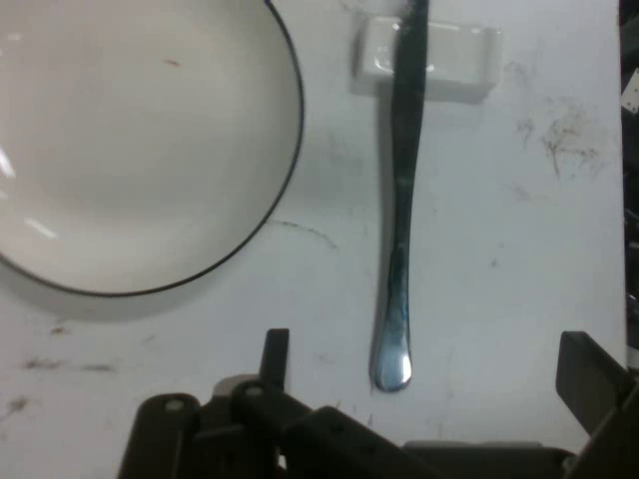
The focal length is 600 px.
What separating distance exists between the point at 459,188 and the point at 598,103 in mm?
89

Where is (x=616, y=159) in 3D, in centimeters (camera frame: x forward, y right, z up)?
(32.9, 16.0, 4.3)

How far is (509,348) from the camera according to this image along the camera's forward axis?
0.33m

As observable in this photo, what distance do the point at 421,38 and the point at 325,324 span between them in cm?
15.6

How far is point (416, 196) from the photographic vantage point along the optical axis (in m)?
0.32

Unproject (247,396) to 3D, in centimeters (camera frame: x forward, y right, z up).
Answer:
(12.6, -1.5, -3.3)

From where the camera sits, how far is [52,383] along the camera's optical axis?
0.32m

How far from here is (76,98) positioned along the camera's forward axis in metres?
0.32

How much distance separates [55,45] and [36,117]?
0.04 m

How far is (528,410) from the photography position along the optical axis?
1.066ft

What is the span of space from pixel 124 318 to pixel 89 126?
102mm

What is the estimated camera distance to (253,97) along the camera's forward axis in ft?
1.04

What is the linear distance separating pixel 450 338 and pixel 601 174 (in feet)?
0.40

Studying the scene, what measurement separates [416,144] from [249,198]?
0.302ft

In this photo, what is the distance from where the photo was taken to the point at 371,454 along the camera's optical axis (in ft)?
0.32

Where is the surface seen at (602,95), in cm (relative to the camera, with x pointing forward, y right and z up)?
(33.0, 15.3, 7.8)

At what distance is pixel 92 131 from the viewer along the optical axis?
0.32 metres

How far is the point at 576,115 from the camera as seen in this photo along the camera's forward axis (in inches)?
12.93
